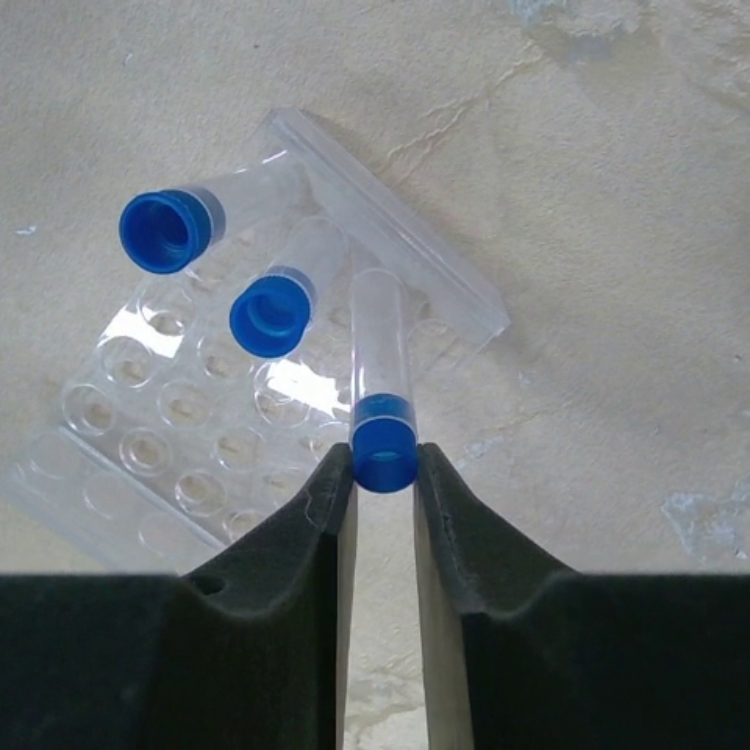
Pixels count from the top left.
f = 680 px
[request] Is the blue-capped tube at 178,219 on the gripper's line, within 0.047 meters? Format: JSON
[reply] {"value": false}
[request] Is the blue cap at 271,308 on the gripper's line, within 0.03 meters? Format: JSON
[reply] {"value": false}
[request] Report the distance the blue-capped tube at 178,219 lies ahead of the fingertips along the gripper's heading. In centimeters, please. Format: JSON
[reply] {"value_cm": 0.8}
